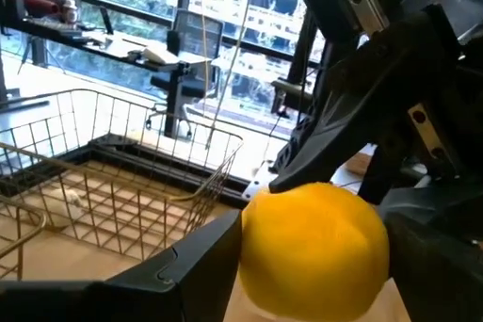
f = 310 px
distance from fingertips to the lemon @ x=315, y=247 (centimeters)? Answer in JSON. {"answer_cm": 2.0}
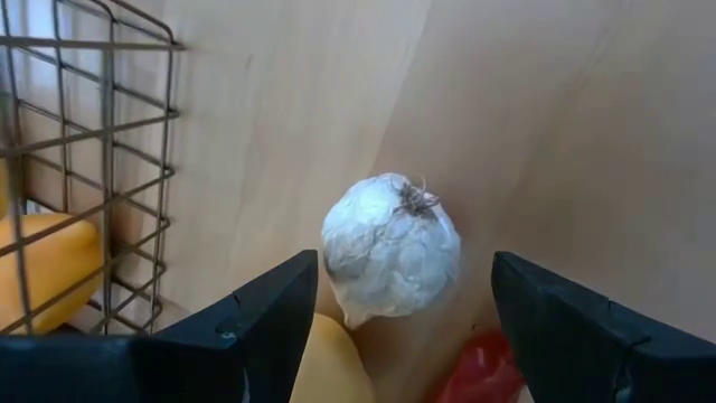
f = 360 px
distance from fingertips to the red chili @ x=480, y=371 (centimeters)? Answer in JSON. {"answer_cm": 6.1}
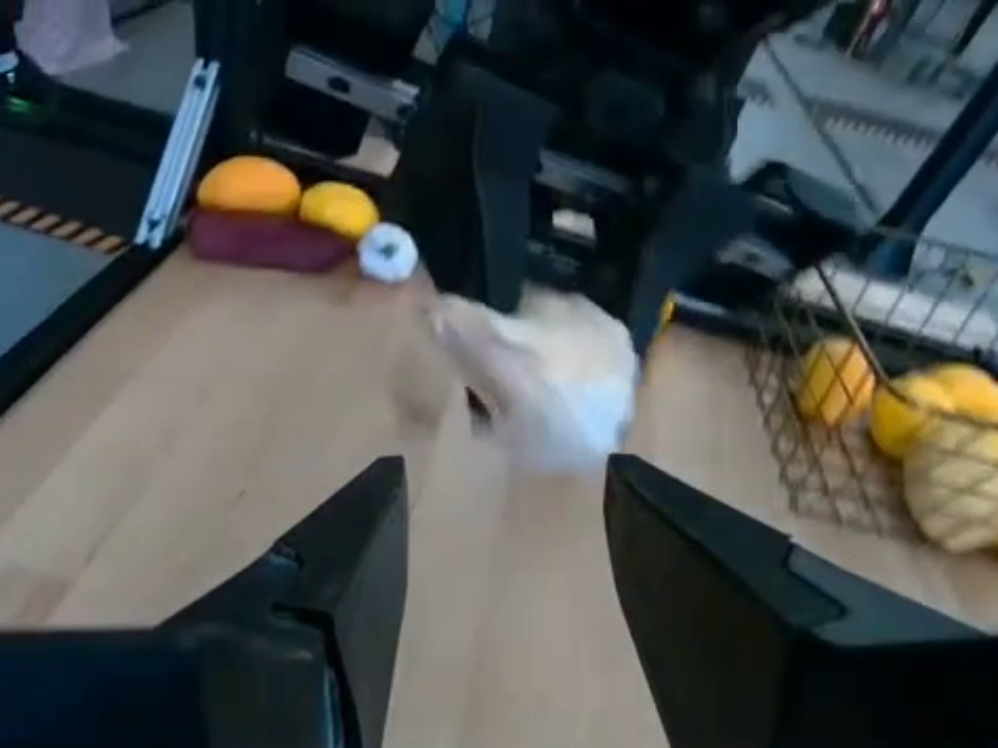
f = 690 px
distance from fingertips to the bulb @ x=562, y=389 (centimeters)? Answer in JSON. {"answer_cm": 5.0}
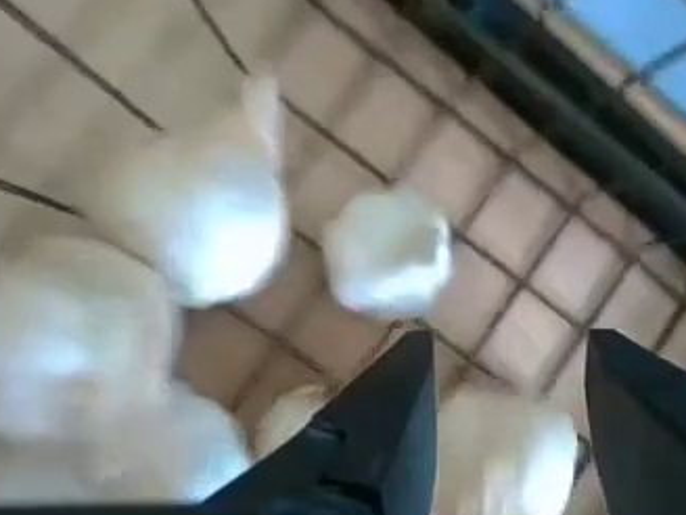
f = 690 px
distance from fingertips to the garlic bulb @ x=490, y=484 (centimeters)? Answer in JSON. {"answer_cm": 8.8}
